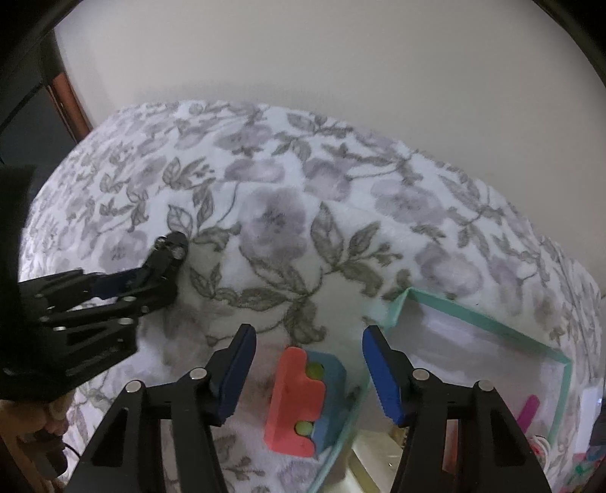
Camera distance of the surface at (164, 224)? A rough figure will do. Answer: 20 centimeters
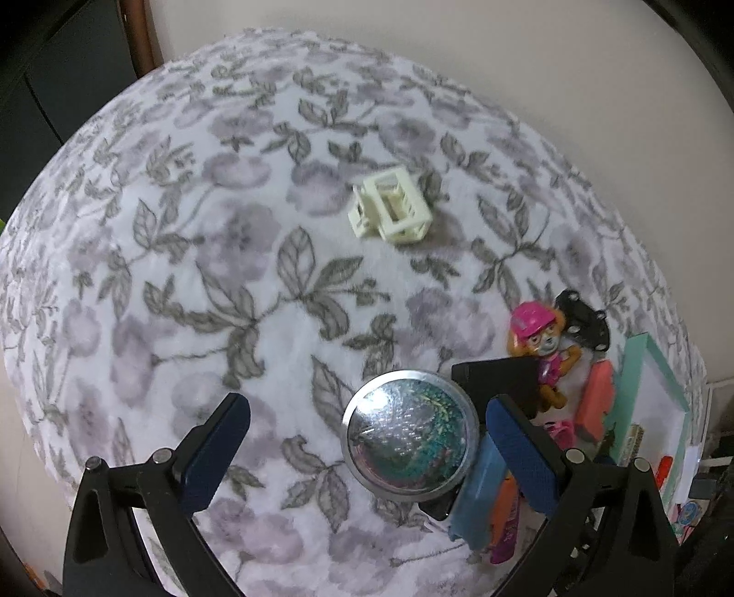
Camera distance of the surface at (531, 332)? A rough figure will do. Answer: 16 centimeters
